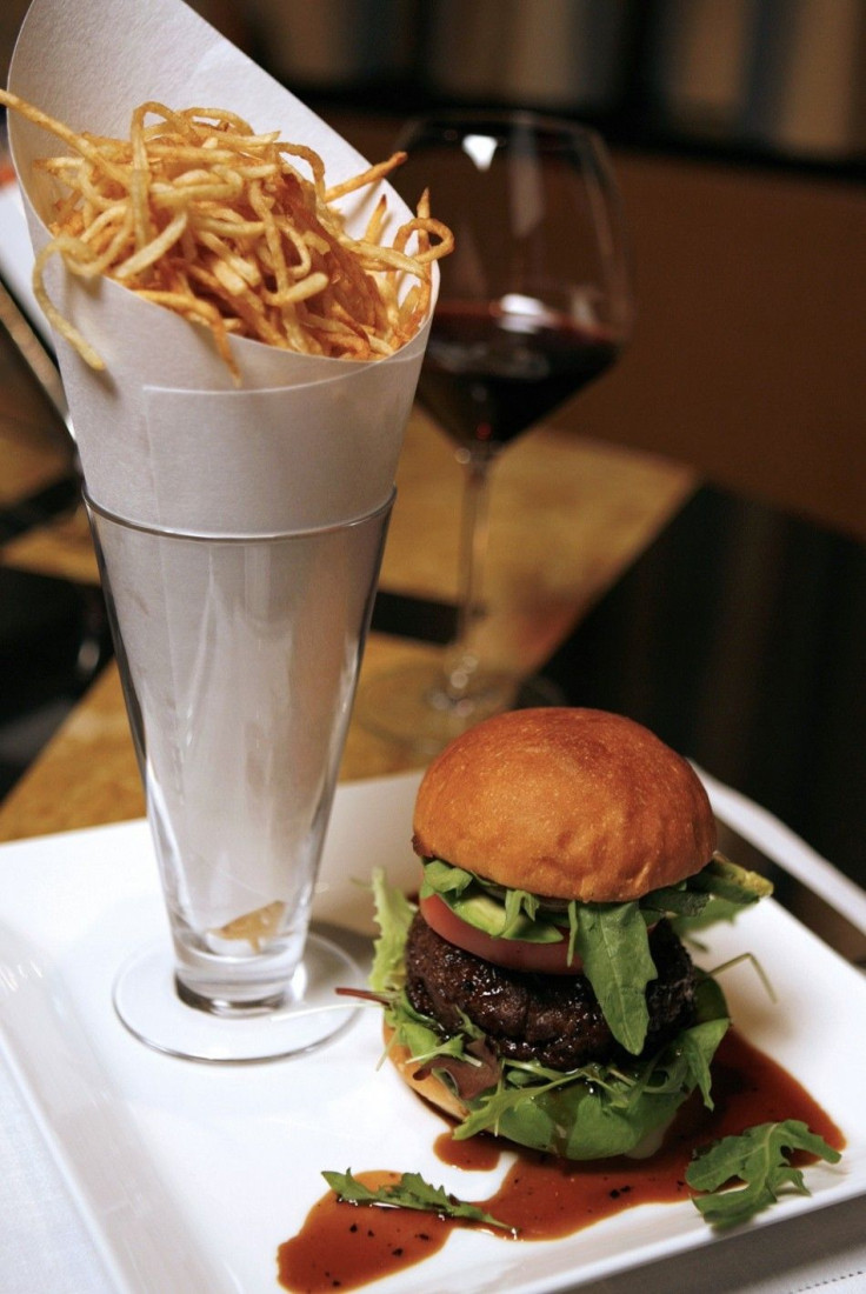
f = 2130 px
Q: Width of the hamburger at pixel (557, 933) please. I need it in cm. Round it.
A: 11
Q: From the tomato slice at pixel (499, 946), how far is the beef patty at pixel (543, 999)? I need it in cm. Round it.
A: 2
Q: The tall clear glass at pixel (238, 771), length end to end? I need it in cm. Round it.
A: 16
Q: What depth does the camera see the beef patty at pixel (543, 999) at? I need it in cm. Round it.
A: 63
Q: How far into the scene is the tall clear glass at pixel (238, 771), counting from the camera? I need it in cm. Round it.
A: 63
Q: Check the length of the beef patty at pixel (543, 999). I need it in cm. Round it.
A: 8
